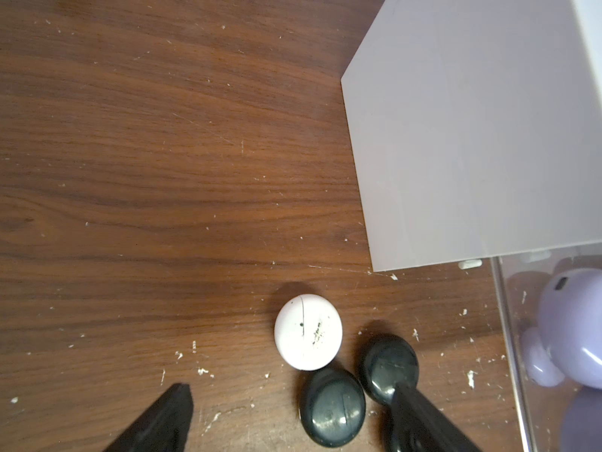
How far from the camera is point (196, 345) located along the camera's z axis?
16.6cm

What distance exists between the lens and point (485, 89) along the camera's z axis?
12.3 cm

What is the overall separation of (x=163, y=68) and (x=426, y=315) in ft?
0.941

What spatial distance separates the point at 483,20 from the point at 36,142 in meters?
0.259

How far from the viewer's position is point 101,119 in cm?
17.4

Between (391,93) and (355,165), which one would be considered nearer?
(391,93)

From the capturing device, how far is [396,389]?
0.089 m

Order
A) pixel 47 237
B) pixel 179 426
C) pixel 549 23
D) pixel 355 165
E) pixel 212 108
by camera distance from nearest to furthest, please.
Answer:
1. pixel 179 426
2. pixel 549 23
3. pixel 47 237
4. pixel 212 108
5. pixel 355 165

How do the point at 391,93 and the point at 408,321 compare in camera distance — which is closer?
the point at 391,93

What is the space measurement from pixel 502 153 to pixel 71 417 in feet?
0.866

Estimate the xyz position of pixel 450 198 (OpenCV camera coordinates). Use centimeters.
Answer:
(8.1, -1.4, 14.3)

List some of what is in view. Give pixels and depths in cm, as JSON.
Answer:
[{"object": "white case", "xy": [307, 331], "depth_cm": 17.0}, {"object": "black cases", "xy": [333, 407], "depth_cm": 16.4}]

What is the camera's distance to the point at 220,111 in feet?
0.661

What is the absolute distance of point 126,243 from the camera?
164mm

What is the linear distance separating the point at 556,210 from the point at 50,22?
0.308m

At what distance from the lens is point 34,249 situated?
14.8 cm

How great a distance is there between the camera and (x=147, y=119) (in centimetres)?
18.3

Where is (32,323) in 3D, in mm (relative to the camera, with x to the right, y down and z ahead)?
(-162, 54, 141)
